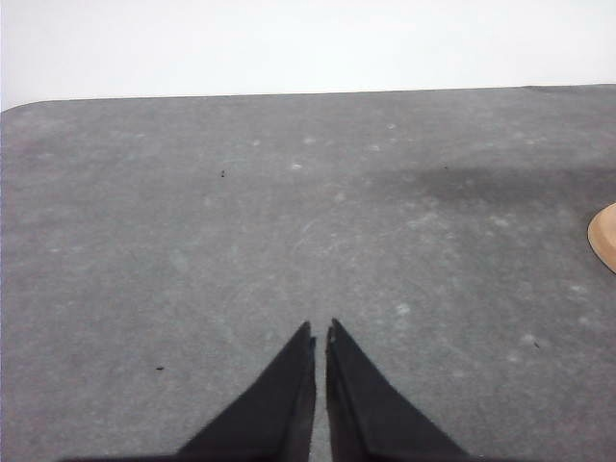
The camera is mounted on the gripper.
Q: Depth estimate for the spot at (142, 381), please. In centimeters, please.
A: about 24.4 cm
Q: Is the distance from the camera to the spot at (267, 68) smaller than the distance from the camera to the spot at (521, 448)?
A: no
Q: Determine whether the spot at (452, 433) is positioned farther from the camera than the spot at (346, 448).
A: yes
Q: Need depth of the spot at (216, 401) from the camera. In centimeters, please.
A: about 23.3 cm
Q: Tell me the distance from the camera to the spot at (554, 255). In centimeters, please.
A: about 33.8 cm
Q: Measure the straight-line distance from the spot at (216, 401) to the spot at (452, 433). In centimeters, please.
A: about 12.2 cm
